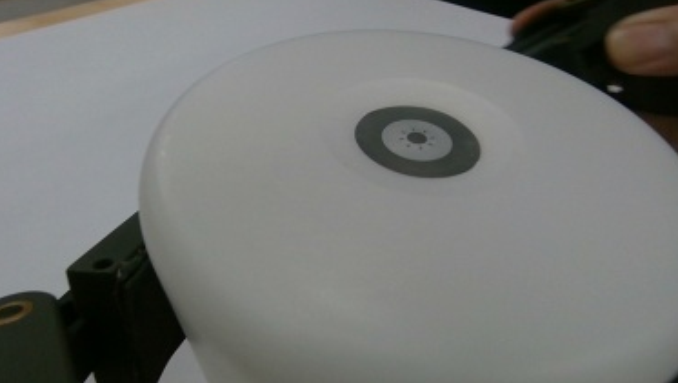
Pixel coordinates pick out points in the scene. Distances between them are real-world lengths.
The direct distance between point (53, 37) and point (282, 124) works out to 377mm.
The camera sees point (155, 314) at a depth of 78mm.
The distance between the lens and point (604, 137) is 79mm.
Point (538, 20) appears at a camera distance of 191mm.
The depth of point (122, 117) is 266mm.
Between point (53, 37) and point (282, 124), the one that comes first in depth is point (282, 124).
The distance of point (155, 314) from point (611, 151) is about 95mm.
